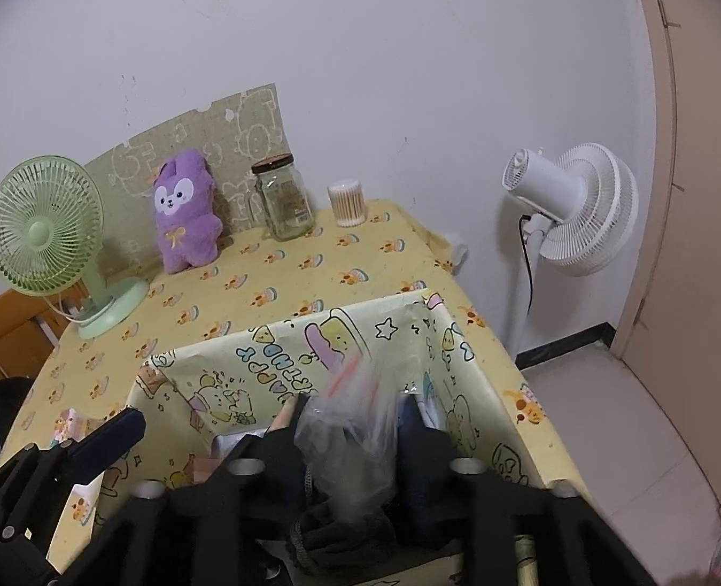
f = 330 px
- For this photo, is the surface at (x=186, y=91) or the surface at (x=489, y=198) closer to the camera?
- The surface at (x=186, y=91).
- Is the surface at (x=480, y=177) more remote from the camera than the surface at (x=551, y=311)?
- No.
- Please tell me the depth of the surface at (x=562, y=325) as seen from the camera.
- Around 1.01 meters.
